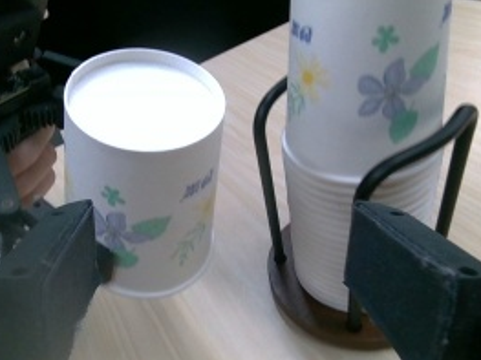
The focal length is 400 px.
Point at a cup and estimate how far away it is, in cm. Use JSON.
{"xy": [147, 174], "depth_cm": 12.1}
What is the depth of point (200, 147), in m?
0.12
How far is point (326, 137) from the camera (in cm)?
16.4
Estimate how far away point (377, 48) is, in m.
0.14
